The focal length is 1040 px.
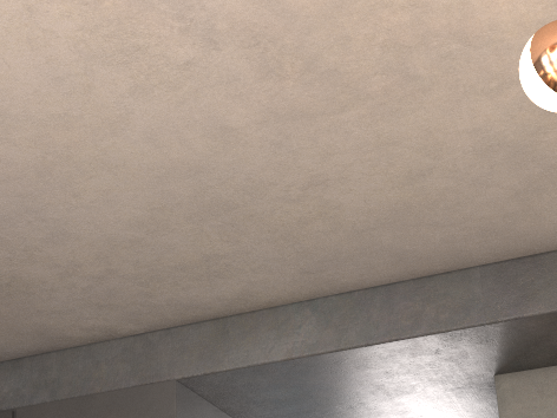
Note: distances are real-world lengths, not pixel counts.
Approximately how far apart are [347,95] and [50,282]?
1931 mm

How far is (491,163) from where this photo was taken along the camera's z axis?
13.8 feet

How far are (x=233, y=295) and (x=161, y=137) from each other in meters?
1.47

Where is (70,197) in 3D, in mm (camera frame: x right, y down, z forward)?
(-848, -48, 4252)

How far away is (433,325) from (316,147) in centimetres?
136

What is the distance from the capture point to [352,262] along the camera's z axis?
16.2 feet

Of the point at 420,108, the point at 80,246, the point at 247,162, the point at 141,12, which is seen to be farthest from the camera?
the point at 80,246

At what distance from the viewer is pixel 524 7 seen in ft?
11.2

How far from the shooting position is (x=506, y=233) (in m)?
4.75

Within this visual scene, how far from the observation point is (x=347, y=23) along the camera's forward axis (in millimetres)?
3411

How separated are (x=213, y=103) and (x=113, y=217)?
0.91 m

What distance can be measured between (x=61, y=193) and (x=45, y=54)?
890 mm

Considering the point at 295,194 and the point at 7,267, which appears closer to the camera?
the point at 295,194

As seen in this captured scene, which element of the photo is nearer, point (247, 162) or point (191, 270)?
point (247, 162)

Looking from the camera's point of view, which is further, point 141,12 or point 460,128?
point 460,128

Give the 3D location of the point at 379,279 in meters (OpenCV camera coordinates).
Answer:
(0.49, 0.34, 5.11)

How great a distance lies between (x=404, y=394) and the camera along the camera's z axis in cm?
575

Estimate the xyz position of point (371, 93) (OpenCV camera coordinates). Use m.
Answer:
(0.32, -0.39, 3.75)

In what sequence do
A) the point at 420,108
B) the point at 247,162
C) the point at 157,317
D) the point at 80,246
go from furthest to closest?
the point at 157,317 → the point at 80,246 → the point at 247,162 → the point at 420,108

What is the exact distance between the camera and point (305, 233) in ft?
15.2

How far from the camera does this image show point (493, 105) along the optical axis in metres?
3.86

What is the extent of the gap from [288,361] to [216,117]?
70.0 inches

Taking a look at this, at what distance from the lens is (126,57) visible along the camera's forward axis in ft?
11.4
